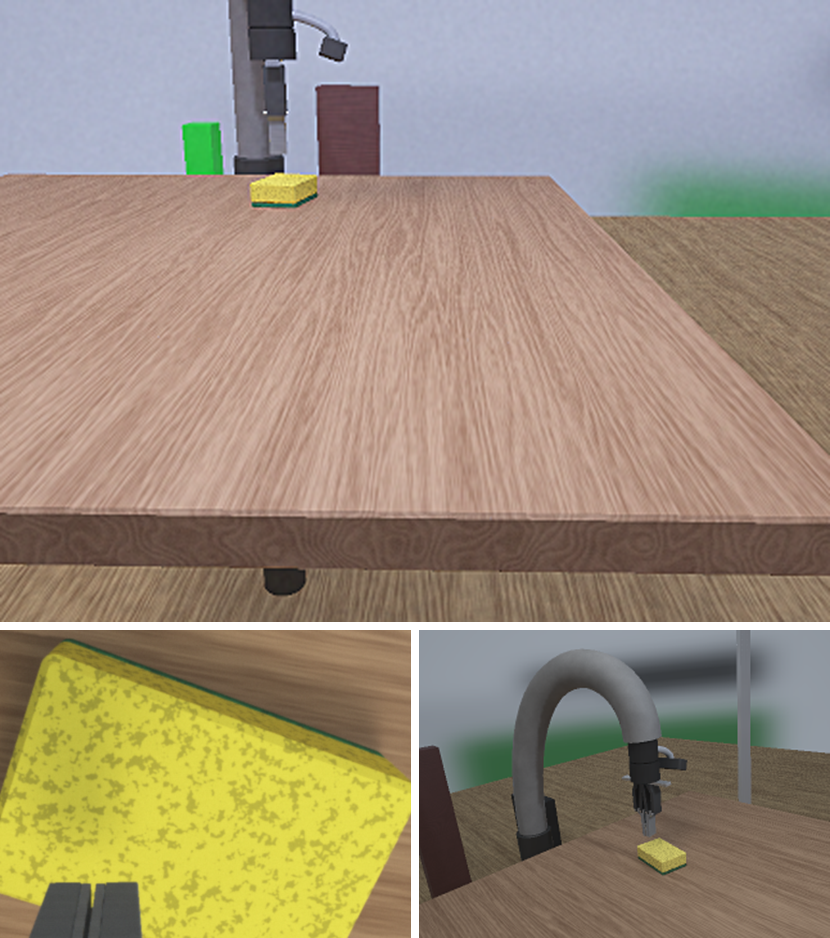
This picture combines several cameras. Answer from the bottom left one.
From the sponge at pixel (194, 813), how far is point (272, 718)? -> 35 millimetres.
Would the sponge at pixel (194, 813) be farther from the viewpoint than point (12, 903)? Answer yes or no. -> No.
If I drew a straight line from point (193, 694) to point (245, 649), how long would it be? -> 25 millimetres.
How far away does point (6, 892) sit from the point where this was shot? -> 167 millimetres.
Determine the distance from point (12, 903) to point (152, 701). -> 86 millimetres.
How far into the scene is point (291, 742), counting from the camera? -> 161 millimetres.
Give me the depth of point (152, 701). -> 154 millimetres.
